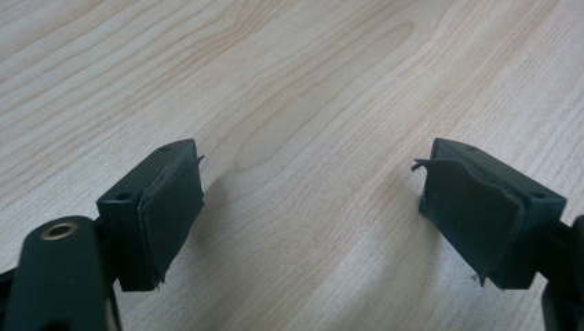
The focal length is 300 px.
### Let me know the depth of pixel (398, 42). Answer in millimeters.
It's about 134 millimeters away.

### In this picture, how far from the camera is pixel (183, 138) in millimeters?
I'd estimate 114 millimeters.

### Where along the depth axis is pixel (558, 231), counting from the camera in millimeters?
63 millimeters from the camera.

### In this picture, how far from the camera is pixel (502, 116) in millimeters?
I'd say 119 millimeters.

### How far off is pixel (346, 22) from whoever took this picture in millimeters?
It's about 139 millimeters away.

